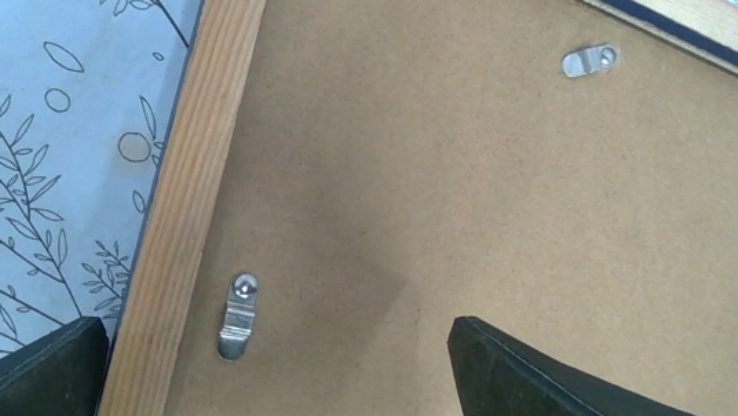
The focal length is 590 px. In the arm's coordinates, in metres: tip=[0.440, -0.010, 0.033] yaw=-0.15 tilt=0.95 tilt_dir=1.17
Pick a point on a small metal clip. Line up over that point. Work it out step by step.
Small metal clip: at (244, 289)
Spot straight below the gripper: (264, 319)
Offset right in the image ≈ -0.006 m
Offset up in the image ≈ 0.007 m
Image right, in the arm's axes = (cos(yaw), sin(yaw)) = (cos(-0.15), sin(-0.15)) = (0.989, -0.149)
Image up, in the arm's axes = (-sin(yaw), cos(yaw)) = (0.149, 0.989)
Move = offset right * image right + offset up * image up = -0.006 * (0.989, -0.149) + 0.007 * (0.149, 0.989) = (-0.005, 0.008) m
Goal = tip + move = (0.440, -0.010) + (-0.005, 0.008) = (0.435, -0.002) m
Length of the move = sqrt((-0.005)^2 + 0.008^2) = 0.009 m
Lined up already (within 0.02 m)? 0.009 < 0.02, so yes
